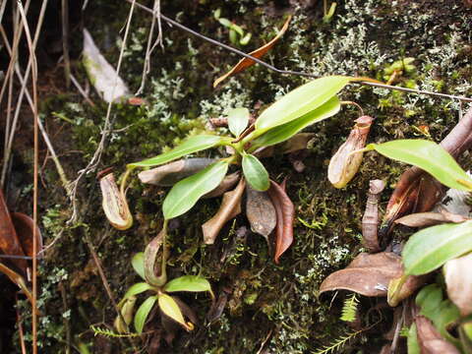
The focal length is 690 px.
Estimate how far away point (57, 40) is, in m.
0.52
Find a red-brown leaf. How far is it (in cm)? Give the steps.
Pixel: (282, 218)
Endpoints: (277, 263), (282, 183)
Apparent span = √((282 − 277)² + (263 − 183)²) = 80 px
Actual span ≈ 4.6 cm
Distance = focal length × actual span ÷ apparent span = 690 × 4.6 ÷ 80 = 39.7 cm
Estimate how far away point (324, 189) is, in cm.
40.3
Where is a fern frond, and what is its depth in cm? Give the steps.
Pixel: (110, 332)
Endpoints: (90, 328), (139, 335)
Apparent span = √((139 − 90)² + (335 − 328)²) = 49 px
Actual span ≈ 2.9 cm
Distance = focal length × actual span ÷ apparent span = 690 × 2.9 ÷ 49 = 40.8 cm
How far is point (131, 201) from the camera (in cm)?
44.4
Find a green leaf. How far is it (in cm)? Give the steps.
Pixel: (181, 150)
Endpoints: (128, 167), (222, 137)
Apparent span = √((222 − 128)² + (167 − 137)²) = 99 px
Actual span ≈ 5.8 cm
Distance = focal length × actual span ÷ apparent span = 690 × 5.8 ÷ 99 = 40.4 cm
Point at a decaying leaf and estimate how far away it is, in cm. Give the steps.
Pixel: (366, 274)
Endpoints: (320, 287), (400, 265)
Apparent span = √((400 − 320)² + (287 − 265)²) = 83 px
Actual span ≈ 4.5 cm
Distance = focal length × actual span ÷ apparent span = 690 × 4.5 ÷ 83 = 37.4 cm
